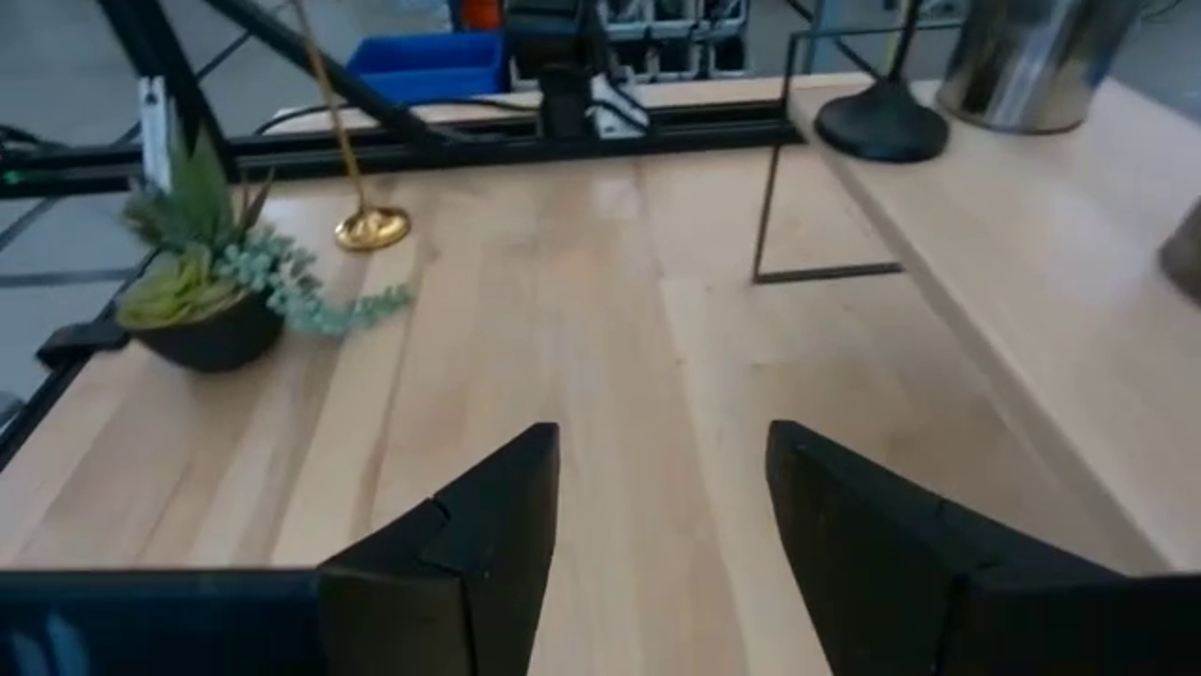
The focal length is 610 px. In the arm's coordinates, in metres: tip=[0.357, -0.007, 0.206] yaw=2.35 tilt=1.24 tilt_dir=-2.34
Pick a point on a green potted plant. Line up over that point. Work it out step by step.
Green potted plant: pixel (228, 284)
Going straight down, the gripper lands: below the picture
Error right in the picture ≈ -0.262 m
Error up in the picture ≈ 0.249 m
Picture right, in the arm's axes = (cos(yaw), sin(yaw)) = (cos(2.35), sin(2.35)) = (-0.703, 0.711)
Picture up, in the arm's axes = (-sin(yaw), cos(yaw)) = (-0.711, -0.703)
Move = error right * picture right + error up * picture up = -0.262 * (-0.703, 0.711) + 0.249 * (-0.711, -0.703) = (0.007, -0.361) m
Goal = tip + move = (0.357, -0.007) + (0.007, -0.361) = (0.364, -0.368) m
Distance to move = sqrt(0.007^2 + (-0.361)^2) = 0.361 m
Lined up before moving (within 0.02 m)? 0.361 >= 0.02, so no
